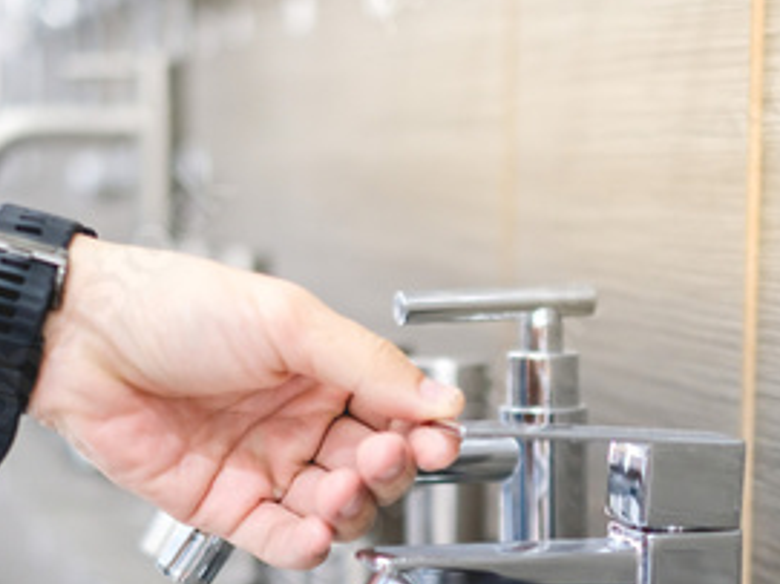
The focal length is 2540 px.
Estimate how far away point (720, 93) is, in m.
0.885
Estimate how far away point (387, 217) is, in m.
1.217
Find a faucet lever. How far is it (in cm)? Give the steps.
Pixel: (651, 470)
Endpoints: (461, 424), (741, 496)
Apparent size = √((741 − 461)² + (496 − 424)²) = 289 px
True size ≈ 8.8 cm
Depth = focal length × true size / apparent size = 2540 × 8.8 / 289 = 77.3 cm
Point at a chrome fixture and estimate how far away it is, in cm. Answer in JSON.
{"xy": [533, 516], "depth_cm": 91.3}
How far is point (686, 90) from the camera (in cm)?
90.8
